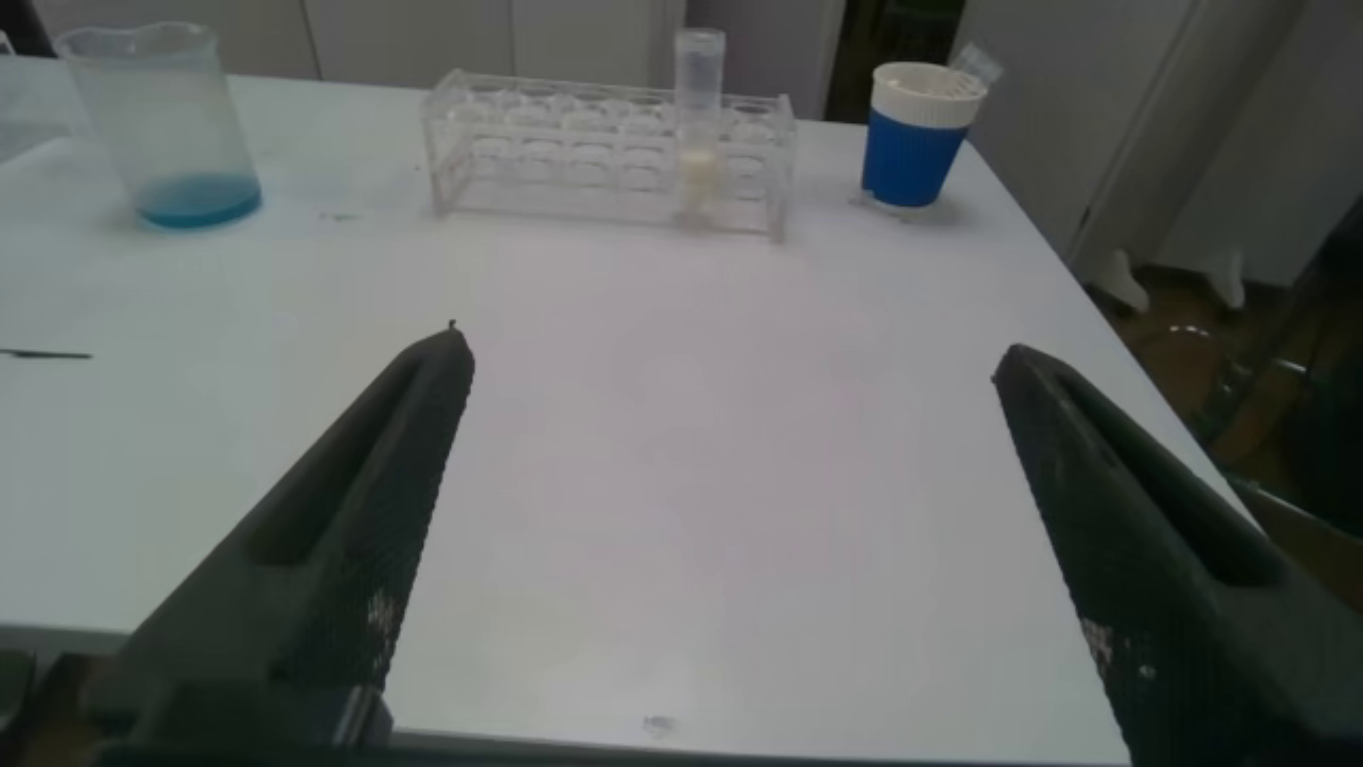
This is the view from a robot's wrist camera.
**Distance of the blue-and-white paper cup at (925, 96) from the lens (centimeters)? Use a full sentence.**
The estimated depth of the blue-and-white paper cup at (925, 96) from the camera is 45.3 cm.

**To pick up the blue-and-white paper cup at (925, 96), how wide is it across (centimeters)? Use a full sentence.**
From the image, the width of the blue-and-white paper cup at (925, 96) is estimated at 6.2 cm.

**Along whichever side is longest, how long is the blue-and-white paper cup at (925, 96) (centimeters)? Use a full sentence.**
In real life, the blue-and-white paper cup at (925, 96) is about 10.2 cm long.

